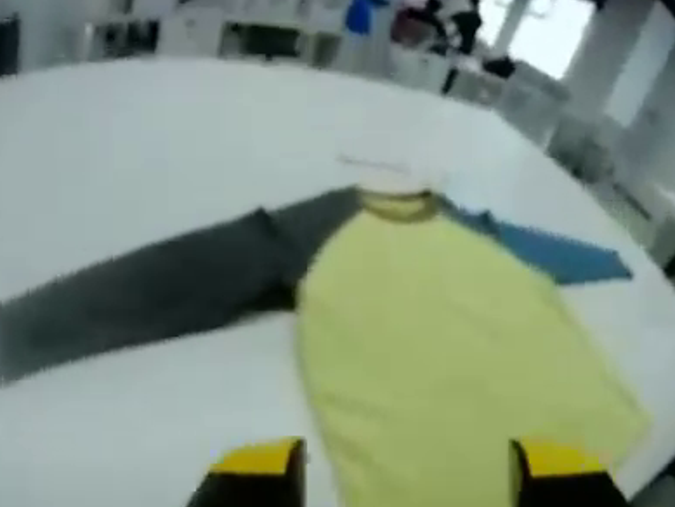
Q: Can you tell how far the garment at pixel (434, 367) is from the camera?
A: I'd estimate 0.305 m.
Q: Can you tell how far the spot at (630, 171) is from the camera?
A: I'd estimate 3.868 m.
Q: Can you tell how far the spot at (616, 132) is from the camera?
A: I'd estimate 2.994 m.
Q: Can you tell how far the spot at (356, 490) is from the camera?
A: I'd estimate 0.214 m.
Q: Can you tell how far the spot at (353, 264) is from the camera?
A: I'd estimate 0.386 m.
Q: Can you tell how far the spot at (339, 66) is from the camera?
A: I'd estimate 2.211 m.
